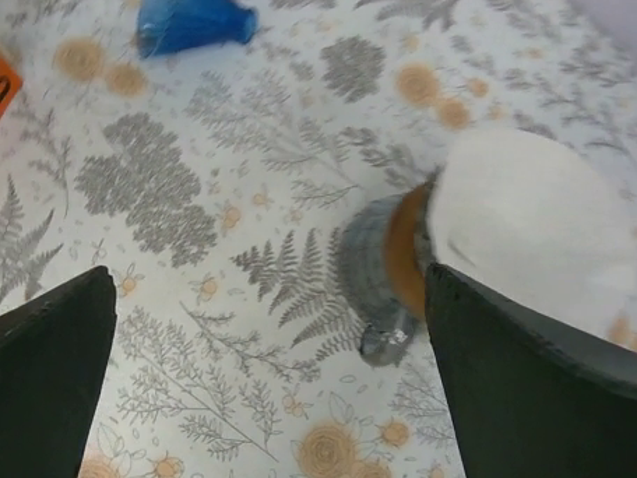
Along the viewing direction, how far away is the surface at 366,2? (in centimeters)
48.8 cm
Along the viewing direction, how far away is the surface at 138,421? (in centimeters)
39.6 cm
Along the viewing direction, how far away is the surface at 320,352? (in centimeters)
43.3 cm
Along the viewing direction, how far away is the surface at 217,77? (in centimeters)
44.7 cm
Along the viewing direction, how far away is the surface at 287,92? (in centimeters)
45.8 cm
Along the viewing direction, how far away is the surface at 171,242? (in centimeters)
41.9 cm
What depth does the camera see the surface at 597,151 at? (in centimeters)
51.6 cm
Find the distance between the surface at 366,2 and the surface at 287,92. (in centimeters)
11.8 cm
